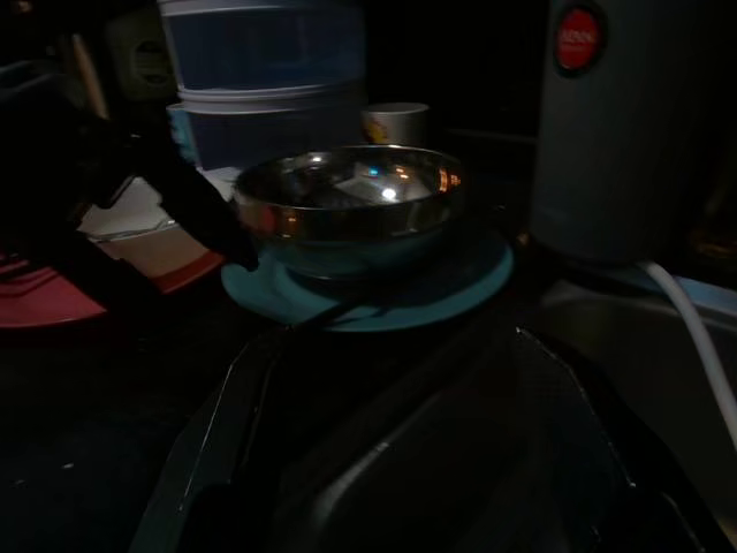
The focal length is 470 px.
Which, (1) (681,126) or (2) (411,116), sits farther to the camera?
(2) (411,116)

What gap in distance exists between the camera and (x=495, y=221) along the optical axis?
1.481 ft

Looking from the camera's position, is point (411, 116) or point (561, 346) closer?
point (561, 346)

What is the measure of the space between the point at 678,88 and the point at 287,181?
0.919ft

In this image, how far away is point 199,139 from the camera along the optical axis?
0.562 m

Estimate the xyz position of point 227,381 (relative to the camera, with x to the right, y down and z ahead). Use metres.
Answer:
(-0.025, 0.020, 0.081)

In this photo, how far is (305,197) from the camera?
1.252 ft

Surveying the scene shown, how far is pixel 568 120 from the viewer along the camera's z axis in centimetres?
32.9

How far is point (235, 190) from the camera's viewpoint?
0.322 metres

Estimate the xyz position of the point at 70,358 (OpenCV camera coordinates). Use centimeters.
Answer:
(-18.1, 5.5, 28.2)

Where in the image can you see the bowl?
(344, 201)

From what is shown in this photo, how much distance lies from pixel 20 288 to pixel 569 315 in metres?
0.412

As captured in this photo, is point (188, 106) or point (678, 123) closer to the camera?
point (678, 123)

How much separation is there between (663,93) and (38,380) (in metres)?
0.415

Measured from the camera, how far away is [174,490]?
0.064 m

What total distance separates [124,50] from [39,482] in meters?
0.721

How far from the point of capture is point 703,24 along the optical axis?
27.7 centimetres

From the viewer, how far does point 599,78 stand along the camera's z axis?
304mm

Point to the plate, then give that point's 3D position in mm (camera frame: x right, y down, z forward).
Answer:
[460,288], at (62, 13, 314)
